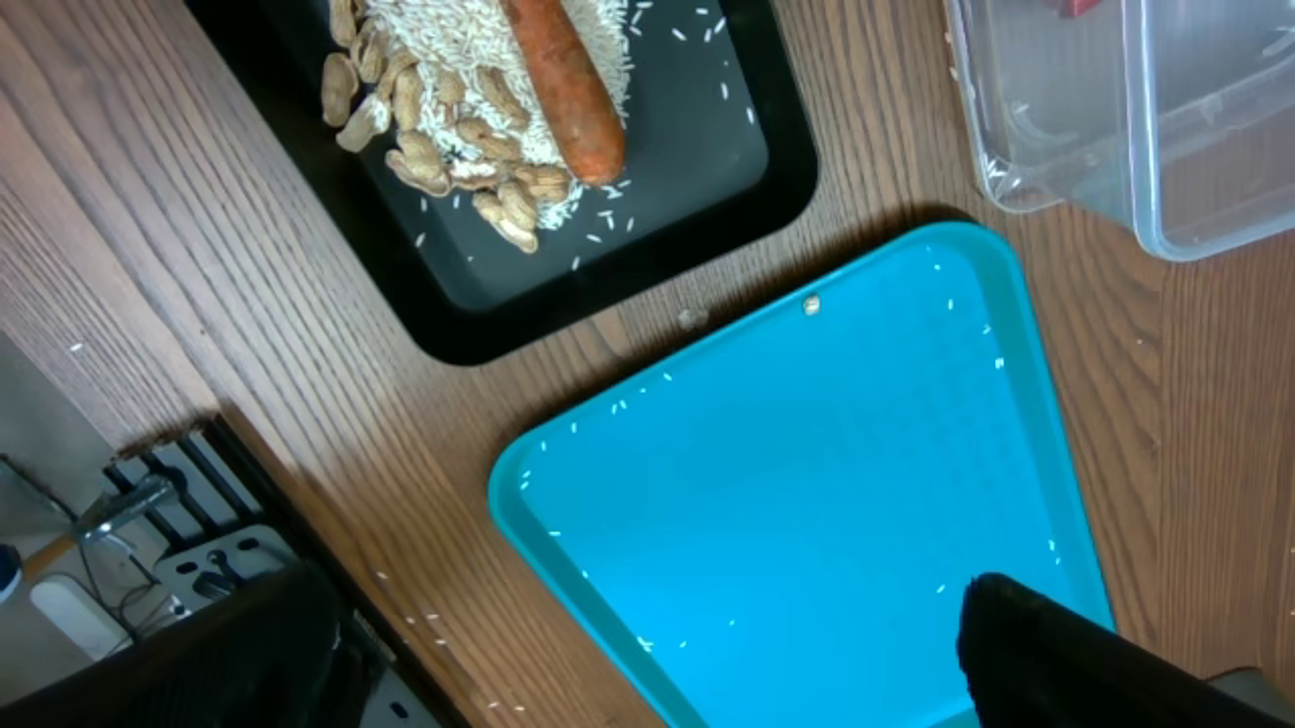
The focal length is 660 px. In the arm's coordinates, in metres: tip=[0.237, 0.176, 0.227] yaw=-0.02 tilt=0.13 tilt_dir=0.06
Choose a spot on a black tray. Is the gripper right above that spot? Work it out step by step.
Black tray: at (721, 170)
Spot straight below the gripper: (581, 224)
Offset right in the picture ≈ 0.065 m
Offset up in the picture ≈ 0.023 m
Picture right, in the arm's axes = (cos(yaw), sin(yaw)) = (cos(-0.02), sin(-0.02)) = (1.000, -0.020)
Picture up, in the arm's axes = (-sin(yaw), cos(yaw)) = (0.020, 1.000)
Move = offset right × picture right + offset up × picture up = 0.065 × (1.000, -0.020) + 0.023 × (0.020, 1.000) = (0.065, 0.022) m
New position = tip + move = (0.237, 0.176) + (0.065, 0.022) = (0.302, 0.198) m
Distance to move = √(0.065² + 0.022²) = 0.069 m
Lined up (within 0.02 m)? 0.069 ≥ 0.02, so no
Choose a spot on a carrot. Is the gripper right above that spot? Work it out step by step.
Carrot: at (573, 98)
Spot straight below the gripper: (581, 224)
Offset right in the picture ≈ -0.002 m
Offset up in the picture ≈ 0.056 m
Picture right, in the arm's axes = (cos(yaw), sin(yaw)) = (cos(-0.02), sin(-0.02)) = (1.000, -0.020)
Picture up, in the arm's axes = (-sin(yaw), cos(yaw)) = (0.020, 1.000)
Move = offset right × picture right + offset up × picture up = -0.002 × (1.000, -0.020) + 0.056 × (0.020, 1.000) = (-0.001, 0.056) m
New position = tip + move = (0.237, 0.176) + (-0.001, 0.056) = (0.236, 0.232) m
Distance to move = √((-0.001)² + 0.056²) = 0.056 m
Lined up (within 0.02 m)? 0.056 ≥ 0.02, so no
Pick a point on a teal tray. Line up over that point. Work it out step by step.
Teal tray: at (757, 512)
Spot straight below the gripper: (581, 224)
Offset right in the picture ≈ 0.099 m
Offset up in the picture ≈ -0.175 m
Picture right, in the arm's axes = (cos(yaw), sin(yaw)) = (cos(-0.02), sin(-0.02)) = (1.000, -0.020)
Picture up, in the arm's axes = (-sin(yaw), cos(yaw)) = (0.020, 1.000)
Move = offset right × picture right + offset up × picture up = 0.099 × (1.000, -0.020) + (-0.175) × (0.020, 1.000) = (0.096, -0.177) m
New position = tip + move = (0.237, 0.176) + (0.096, -0.177) = (0.333, -0.001) m
Distance to move = √(0.096² + (-0.177)²) = 0.201 m
Lined up to begin with (within 0.02 m)? 0.201 ≥ 0.02, so no
